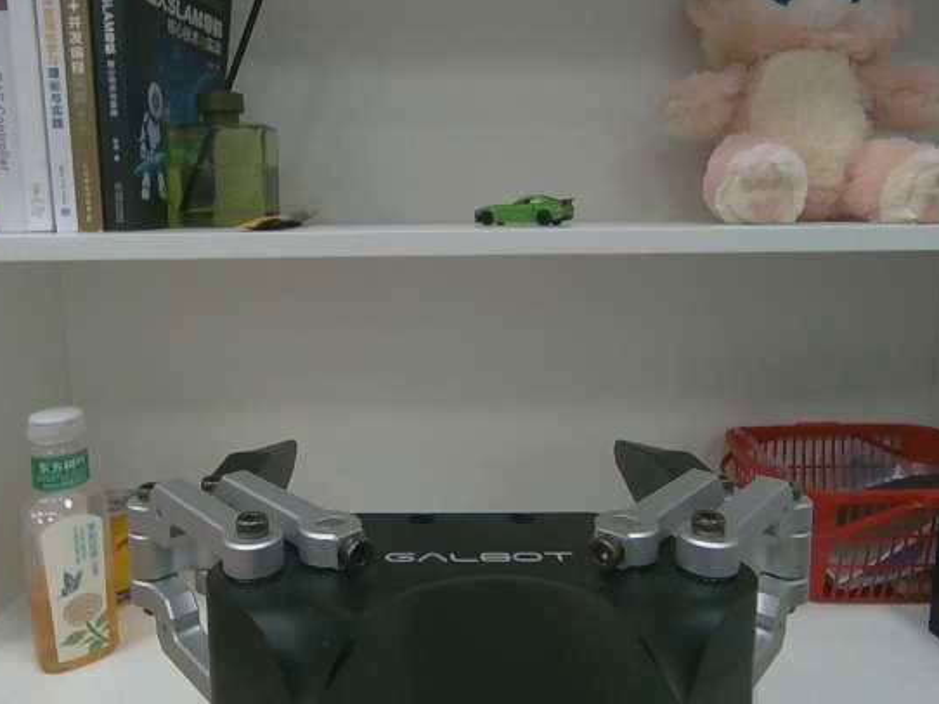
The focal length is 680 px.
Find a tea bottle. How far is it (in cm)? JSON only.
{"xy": [68, 543], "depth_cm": 52.3}
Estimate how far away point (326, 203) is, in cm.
71.7
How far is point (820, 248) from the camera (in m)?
0.492
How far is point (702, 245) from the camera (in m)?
0.490
